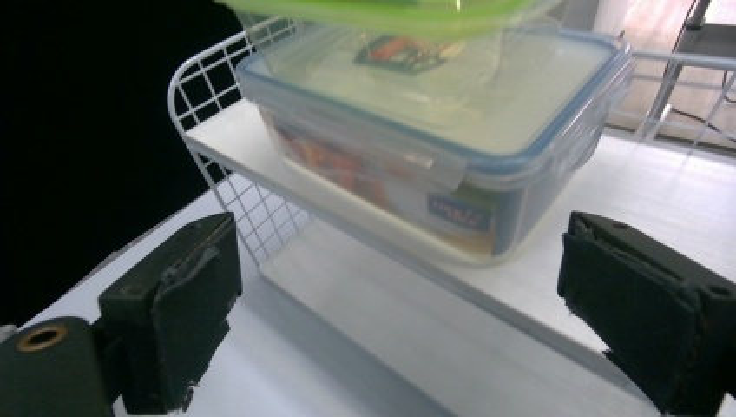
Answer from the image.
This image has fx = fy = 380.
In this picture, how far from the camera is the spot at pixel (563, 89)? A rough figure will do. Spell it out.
sixteen centimetres
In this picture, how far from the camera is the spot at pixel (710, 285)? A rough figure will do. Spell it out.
six centimetres
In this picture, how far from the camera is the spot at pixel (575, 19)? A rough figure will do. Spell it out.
one hundred thirty-eight centimetres
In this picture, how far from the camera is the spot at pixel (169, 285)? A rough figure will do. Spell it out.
seven centimetres
